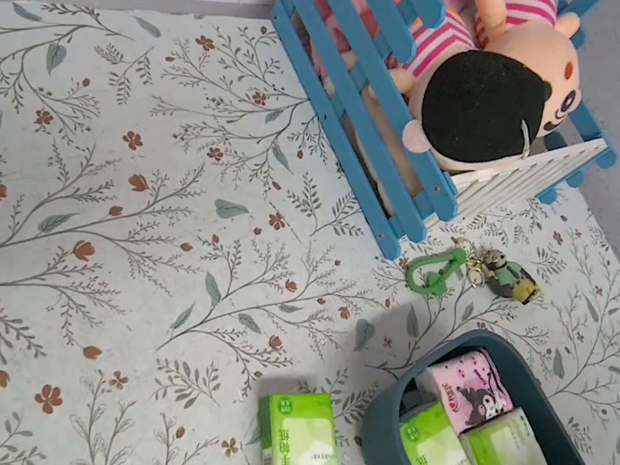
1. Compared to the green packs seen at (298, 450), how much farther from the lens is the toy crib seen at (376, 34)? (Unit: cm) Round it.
The toy crib seen at (376, 34) sits 13 centimeters further back.
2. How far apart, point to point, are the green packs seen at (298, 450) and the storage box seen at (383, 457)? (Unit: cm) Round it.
The distance is about 7 centimeters.
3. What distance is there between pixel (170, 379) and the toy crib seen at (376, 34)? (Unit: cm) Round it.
Around 34 centimeters.
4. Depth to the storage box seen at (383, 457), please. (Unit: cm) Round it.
Around 38 centimeters.
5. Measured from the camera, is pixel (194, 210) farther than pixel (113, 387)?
Yes.
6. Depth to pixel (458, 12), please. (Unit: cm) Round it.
53 centimeters, roughly.
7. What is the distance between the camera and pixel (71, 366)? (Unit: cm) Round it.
It's about 33 centimeters away.
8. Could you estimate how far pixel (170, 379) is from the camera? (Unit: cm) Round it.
Roughly 36 centimeters from the viewpoint.
